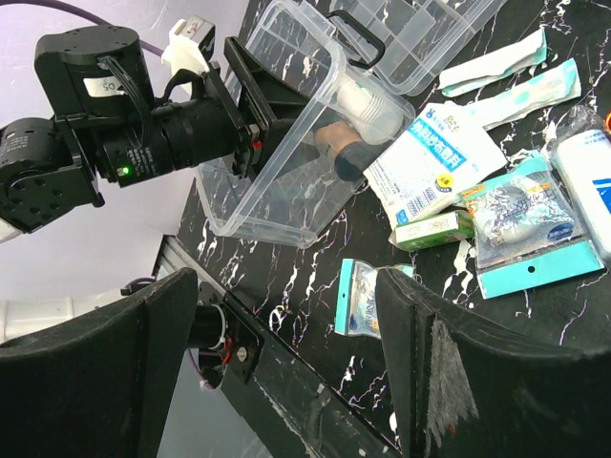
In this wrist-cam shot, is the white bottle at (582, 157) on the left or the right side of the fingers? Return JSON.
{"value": "right"}
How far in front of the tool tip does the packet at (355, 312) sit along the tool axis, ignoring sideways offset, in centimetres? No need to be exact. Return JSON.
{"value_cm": 10}
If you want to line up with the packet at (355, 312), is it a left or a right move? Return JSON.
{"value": "right"}
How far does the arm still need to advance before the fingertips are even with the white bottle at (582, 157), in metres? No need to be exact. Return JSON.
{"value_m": 0.10}
